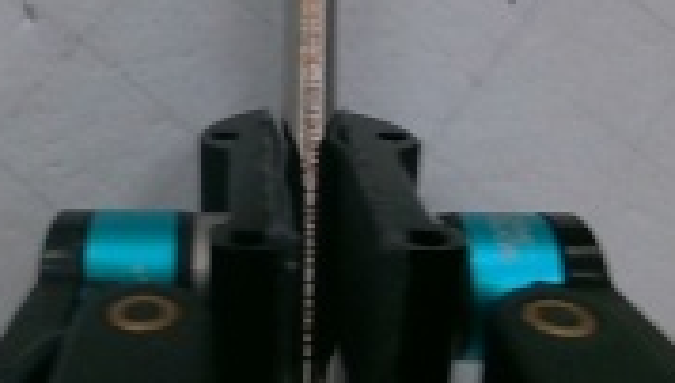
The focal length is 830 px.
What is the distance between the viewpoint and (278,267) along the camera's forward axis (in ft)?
0.24

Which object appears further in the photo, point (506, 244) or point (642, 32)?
point (642, 32)

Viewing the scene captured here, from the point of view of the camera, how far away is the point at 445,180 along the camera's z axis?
0.12 metres

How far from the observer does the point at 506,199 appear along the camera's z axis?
0.394 feet

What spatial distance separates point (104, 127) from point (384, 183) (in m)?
0.05

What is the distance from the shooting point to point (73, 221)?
0.253 ft

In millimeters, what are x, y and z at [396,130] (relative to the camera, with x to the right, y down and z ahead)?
(6, -7, 93)

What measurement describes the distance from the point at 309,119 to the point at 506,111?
0.04m

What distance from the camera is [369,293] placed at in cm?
8.0

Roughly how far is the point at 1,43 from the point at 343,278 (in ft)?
0.20

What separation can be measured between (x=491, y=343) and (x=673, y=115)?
2.75 inches

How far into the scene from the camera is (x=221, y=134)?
91 mm

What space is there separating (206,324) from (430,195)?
5.7cm

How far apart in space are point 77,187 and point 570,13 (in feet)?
0.25

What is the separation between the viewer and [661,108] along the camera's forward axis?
128 millimetres

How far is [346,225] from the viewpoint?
8.7cm

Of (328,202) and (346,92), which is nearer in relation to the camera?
(328,202)

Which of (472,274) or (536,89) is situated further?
(536,89)

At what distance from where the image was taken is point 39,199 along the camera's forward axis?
0.11 metres

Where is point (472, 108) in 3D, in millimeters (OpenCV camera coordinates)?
(19, -12, 122)

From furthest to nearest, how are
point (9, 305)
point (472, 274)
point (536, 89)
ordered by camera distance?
point (536, 89), point (9, 305), point (472, 274)

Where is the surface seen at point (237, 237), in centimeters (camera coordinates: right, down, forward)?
(-0.9, 0.4, 7.6)

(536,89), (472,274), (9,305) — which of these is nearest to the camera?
(472,274)
